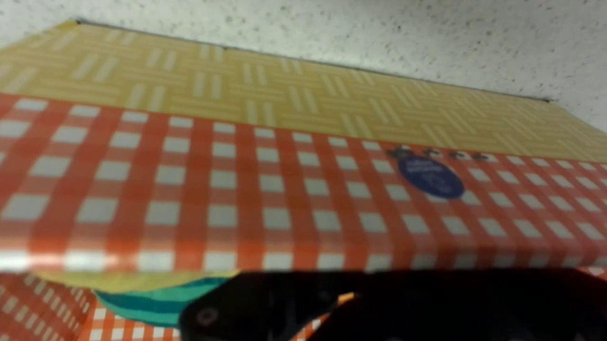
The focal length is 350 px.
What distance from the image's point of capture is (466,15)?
13.8 cm

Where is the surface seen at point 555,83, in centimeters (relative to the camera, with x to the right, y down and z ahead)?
(12.4, -4.4, 17.3)

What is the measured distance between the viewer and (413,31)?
0.142 metres

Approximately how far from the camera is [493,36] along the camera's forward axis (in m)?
0.148

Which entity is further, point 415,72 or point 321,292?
point 415,72

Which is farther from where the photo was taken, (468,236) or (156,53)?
(156,53)

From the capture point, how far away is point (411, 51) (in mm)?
150

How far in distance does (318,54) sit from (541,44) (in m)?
0.099

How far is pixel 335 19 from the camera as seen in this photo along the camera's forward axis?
13.5 centimetres

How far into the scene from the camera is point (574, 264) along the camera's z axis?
7.7cm

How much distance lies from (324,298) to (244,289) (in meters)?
0.038

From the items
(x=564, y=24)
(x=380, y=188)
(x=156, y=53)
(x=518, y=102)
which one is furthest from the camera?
(x=518, y=102)

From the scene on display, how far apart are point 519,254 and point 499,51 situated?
0.116 metres

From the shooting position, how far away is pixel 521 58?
15.8cm

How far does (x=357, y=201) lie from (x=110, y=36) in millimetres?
107

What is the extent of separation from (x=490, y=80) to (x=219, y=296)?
0.154 m

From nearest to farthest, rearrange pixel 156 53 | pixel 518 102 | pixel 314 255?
pixel 314 255 → pixel 156 53 → pixel 518 102

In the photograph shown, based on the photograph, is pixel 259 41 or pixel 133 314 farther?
pixel 133 314

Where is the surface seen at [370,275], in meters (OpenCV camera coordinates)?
(0.018, 0.028, 0.094)

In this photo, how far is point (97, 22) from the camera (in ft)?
0.417

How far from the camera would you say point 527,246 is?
7.3 centimetres

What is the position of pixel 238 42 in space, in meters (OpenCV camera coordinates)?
(-0.026, -0.051, 0.139)
